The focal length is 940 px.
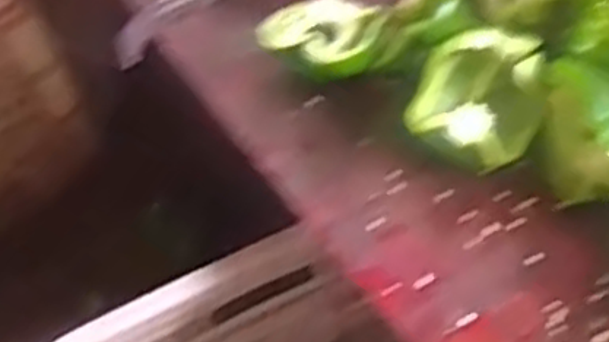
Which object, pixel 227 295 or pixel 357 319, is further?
pixel 357 319

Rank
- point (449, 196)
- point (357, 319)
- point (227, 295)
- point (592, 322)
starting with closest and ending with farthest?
point (592, 322), point (449, 196), point (227, 295), point (357, 319)

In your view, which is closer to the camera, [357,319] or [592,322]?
[592,322]

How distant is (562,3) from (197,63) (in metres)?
0.288

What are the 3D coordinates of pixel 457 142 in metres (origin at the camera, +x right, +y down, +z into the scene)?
(0.101, -0.019, 0.612)

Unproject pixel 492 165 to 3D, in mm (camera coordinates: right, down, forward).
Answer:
(127, -3, 621)

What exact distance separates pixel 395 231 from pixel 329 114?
113 mm

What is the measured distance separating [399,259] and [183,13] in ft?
0.958

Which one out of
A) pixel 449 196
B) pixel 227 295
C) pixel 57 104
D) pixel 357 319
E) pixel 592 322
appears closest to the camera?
pixel 592 322

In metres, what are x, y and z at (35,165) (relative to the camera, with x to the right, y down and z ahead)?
(-0.334, -0.007, 1.200)

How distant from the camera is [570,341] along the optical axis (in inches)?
22.22

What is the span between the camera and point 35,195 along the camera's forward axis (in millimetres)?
1267

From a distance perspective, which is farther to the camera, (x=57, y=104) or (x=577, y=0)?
(x=57, y=104)

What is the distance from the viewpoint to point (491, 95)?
64.1 cm

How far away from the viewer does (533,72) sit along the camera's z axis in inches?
24.78

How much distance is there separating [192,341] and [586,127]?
0.369 m

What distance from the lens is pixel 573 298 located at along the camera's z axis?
0.580 meters

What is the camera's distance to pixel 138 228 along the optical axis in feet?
3.674

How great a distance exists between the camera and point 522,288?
58.9 centimetres

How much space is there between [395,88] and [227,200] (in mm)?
510

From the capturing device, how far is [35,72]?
1.069 m

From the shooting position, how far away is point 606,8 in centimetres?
63.9

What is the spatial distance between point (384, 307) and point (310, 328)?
25.0cm
